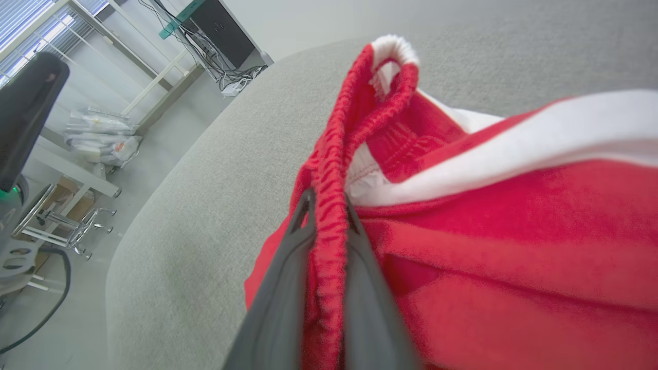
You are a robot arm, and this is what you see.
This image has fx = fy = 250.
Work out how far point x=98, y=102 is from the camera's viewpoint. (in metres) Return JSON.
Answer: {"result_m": 2.1}
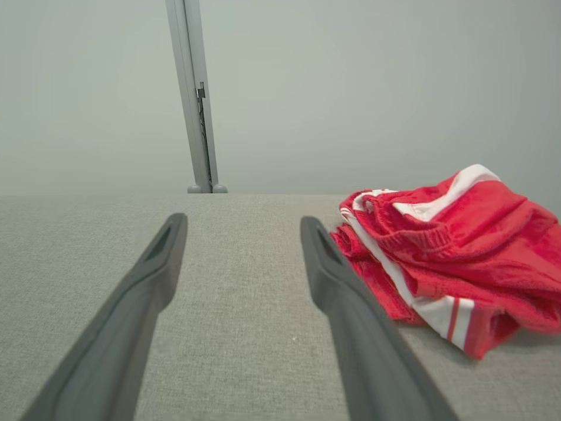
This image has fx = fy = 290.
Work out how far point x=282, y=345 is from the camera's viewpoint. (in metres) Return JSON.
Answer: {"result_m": 0.2}
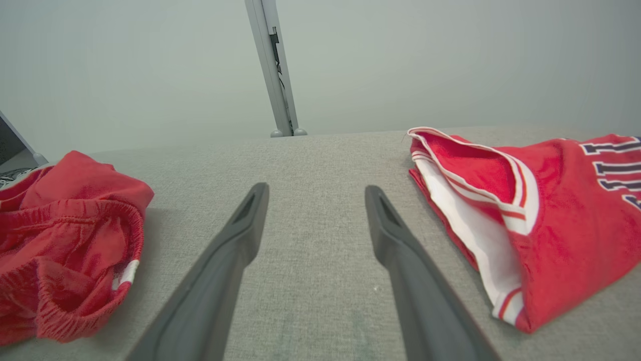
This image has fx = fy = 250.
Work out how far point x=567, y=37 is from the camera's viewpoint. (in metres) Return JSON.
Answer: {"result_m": 0.5}
